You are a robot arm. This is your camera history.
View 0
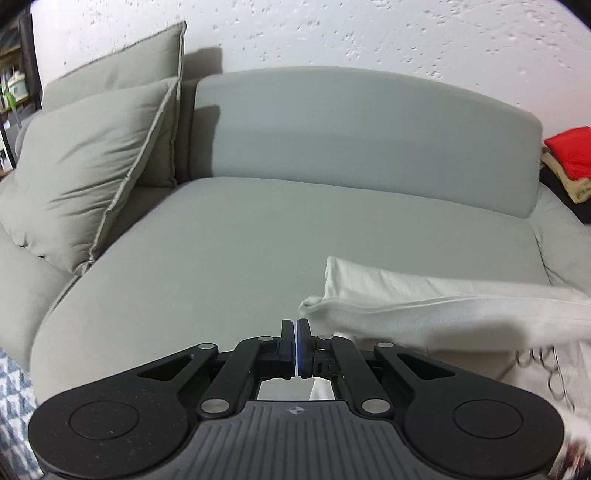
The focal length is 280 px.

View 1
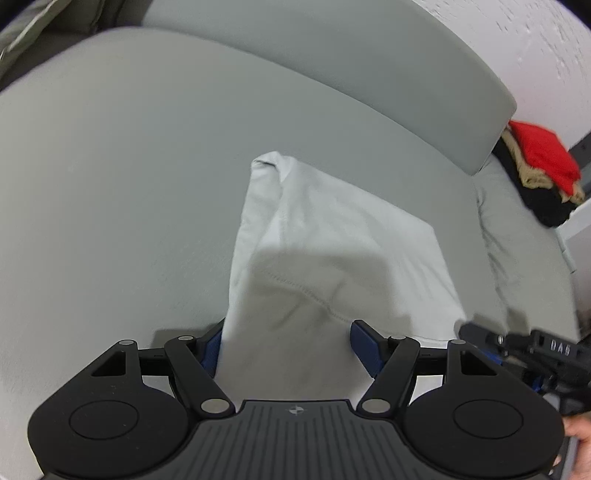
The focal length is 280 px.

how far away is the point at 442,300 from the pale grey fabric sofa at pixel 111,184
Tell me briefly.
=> About 31.0 cm apart.
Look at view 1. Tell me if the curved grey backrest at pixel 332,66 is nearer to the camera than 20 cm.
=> No
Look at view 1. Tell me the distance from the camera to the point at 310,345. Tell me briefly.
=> Somewhere near 16.1 cm.
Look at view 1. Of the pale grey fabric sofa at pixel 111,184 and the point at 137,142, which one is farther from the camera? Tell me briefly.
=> The point at 137,142, it's more distant.
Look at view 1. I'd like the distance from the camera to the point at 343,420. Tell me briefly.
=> 5.5 cm from the camera.
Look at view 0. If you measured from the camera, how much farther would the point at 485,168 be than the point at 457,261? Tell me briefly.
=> 9.7 cm, approximately.
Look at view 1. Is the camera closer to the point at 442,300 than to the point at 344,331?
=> No
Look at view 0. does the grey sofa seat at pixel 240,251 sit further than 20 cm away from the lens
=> Yes
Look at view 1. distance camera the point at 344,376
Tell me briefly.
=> About 16.0 cm.
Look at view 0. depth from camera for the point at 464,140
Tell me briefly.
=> The depth is 45.0 cm.
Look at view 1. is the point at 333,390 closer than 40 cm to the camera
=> Yes
